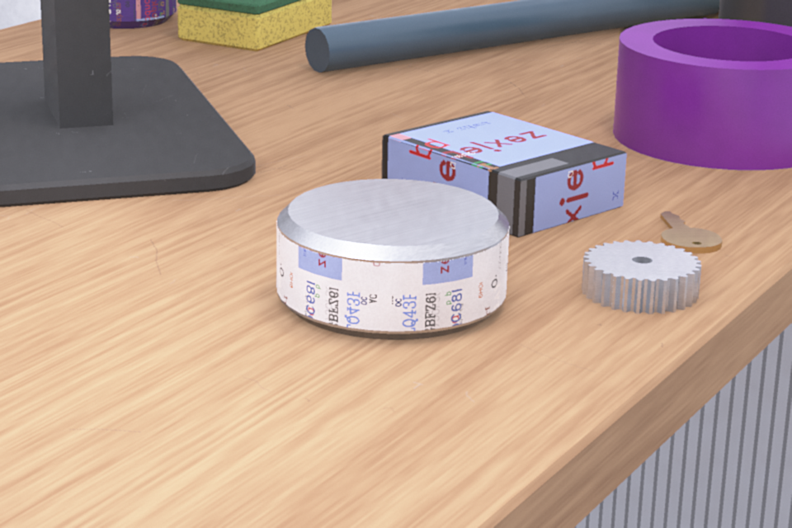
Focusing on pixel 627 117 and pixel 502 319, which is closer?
pixel 502 319

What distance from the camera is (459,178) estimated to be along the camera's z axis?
2.433 ft

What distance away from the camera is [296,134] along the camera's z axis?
86.1 cm

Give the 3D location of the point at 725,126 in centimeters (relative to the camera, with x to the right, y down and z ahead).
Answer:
(15.2, -6.4, 81.5)

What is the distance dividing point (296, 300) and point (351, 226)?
33 mm

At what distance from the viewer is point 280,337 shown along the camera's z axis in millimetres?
620

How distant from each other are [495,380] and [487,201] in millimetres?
92

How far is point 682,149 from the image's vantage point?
826 millimetres

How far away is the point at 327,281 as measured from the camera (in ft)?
2.017

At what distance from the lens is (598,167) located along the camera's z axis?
0.746m

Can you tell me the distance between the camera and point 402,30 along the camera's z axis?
0.989m

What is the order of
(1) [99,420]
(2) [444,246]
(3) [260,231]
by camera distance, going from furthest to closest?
(3) [260,231] > (2) [444,246] > (1) [99,420]

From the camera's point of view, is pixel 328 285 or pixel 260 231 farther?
pixel 260 231

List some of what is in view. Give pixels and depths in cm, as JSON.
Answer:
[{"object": "gear", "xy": [641, 277], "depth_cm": 64.6}]

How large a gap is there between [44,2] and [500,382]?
365 mm

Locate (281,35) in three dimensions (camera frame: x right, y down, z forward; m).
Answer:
(-0.067, -0.134, 1.038)

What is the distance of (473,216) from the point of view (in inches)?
25.18

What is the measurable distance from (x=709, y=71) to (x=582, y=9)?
0.264 m
